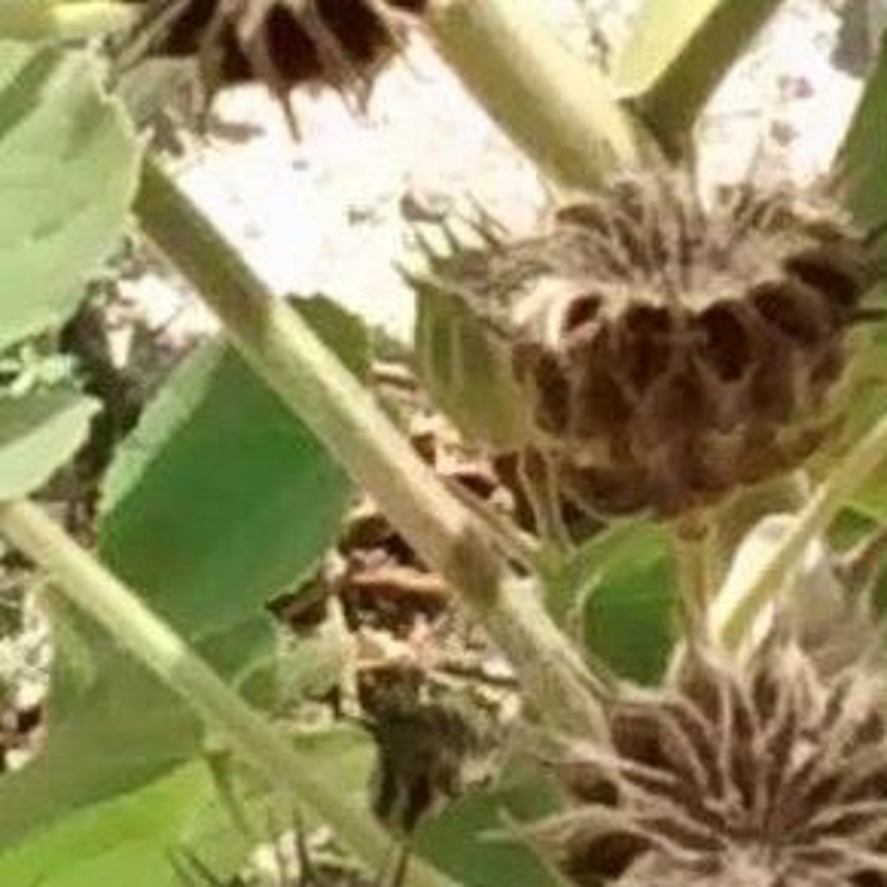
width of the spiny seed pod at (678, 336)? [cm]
2.0 centimetres.
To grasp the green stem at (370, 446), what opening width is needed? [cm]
0.3 centimetres.
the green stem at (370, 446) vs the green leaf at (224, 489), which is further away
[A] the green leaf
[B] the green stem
[A] the green leaf
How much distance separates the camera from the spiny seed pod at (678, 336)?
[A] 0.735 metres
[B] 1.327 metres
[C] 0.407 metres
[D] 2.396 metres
[C] 0.407 metres
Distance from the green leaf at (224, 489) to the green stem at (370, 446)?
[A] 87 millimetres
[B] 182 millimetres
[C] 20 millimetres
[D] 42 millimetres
[A] 87 millimetres
